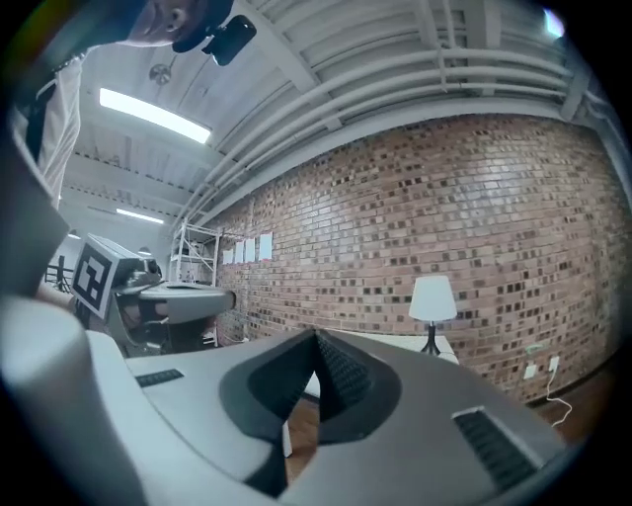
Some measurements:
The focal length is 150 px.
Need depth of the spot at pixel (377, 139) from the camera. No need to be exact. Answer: 1.0 m
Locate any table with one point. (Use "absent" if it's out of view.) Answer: (407, 342)
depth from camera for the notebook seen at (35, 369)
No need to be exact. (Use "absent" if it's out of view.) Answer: absent
